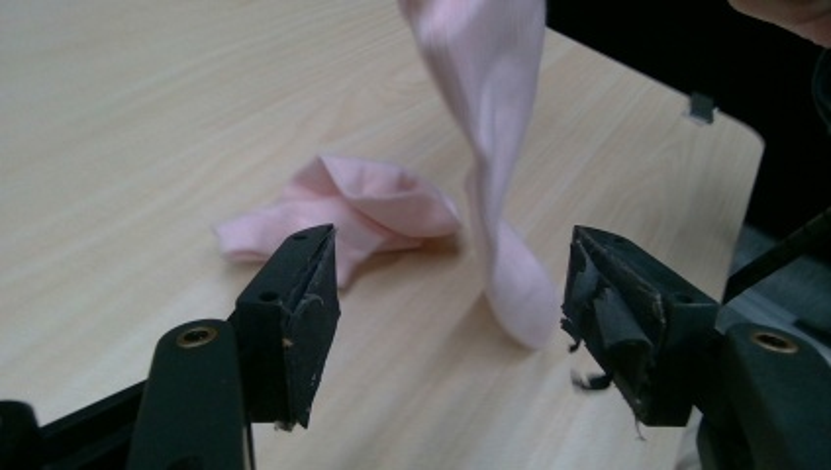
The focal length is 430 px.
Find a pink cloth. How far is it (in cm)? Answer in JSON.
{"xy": [389, 210], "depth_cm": 19.6}
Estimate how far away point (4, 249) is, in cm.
18.6
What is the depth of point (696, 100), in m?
0.39
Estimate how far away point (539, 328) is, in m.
0.20
